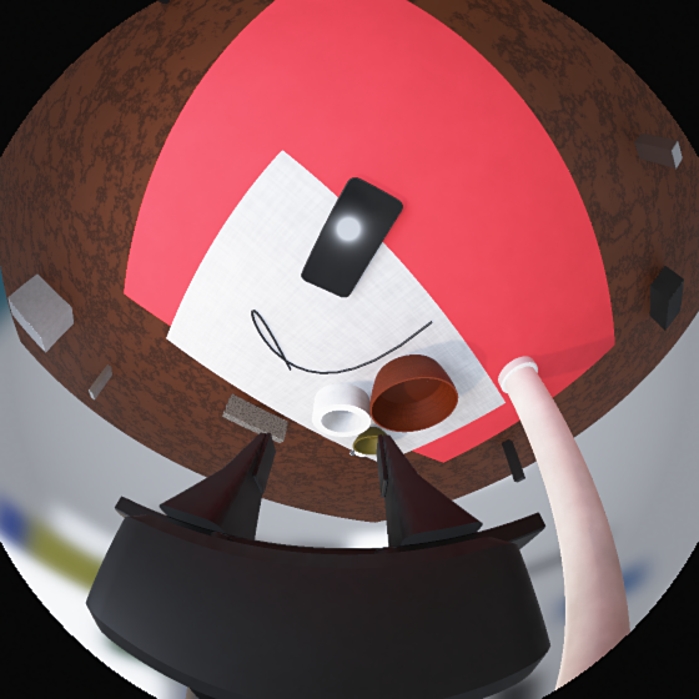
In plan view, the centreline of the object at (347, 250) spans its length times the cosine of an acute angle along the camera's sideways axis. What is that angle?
About 62 deg.
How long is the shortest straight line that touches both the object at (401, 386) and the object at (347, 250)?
About 0.13 m.
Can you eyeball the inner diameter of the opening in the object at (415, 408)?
About 0.14 m.
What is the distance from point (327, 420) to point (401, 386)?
About 0.16 m.
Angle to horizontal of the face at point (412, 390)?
About 0 deg.
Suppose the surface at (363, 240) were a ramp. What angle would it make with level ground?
About 0 deg.
